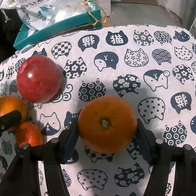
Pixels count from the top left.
Looking through the camera, the apple seen at [39, 78] is about 0.11 m away.
Point [157, 141] sits 0.07 m from the camera.
The photo places point [89, 46] at a depth of 0.16 m.
